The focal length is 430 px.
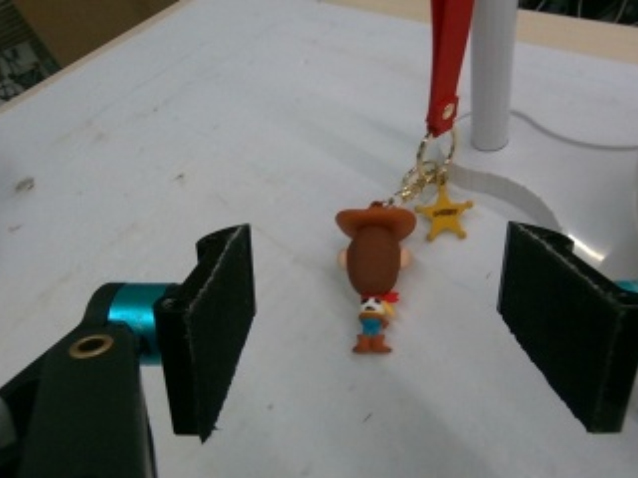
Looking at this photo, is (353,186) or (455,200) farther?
(353,186)

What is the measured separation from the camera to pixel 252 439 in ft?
0.612

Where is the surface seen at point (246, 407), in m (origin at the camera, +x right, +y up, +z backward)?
(-0.033, -0.076, -0.197)

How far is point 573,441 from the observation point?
156 mm

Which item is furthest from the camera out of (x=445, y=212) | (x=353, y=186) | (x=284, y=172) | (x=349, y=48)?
(x=349, y=48)

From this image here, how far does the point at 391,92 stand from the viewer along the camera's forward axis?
12.72 inches

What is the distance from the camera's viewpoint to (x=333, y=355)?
0.202m

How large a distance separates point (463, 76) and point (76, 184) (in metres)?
0.312

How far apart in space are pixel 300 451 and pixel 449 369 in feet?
0.234

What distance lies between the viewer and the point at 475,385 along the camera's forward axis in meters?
0.177

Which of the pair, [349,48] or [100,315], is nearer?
[100,315]

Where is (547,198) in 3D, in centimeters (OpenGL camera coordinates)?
(11.4, 2.0, -21.2)

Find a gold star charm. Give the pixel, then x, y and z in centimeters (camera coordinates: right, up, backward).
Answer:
(445, 212), at (6.7, 1.4, -22.8)

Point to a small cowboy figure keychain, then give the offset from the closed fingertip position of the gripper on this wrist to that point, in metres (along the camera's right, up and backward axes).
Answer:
(375,269), offset (0.014, -0.008, -0.089)

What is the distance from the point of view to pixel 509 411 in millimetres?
168

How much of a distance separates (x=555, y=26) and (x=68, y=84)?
49.7cm

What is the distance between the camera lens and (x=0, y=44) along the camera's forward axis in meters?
1.838

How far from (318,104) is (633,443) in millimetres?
282

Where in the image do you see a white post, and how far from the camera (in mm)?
(493,68), 207 mm

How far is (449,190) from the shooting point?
0.248 meters
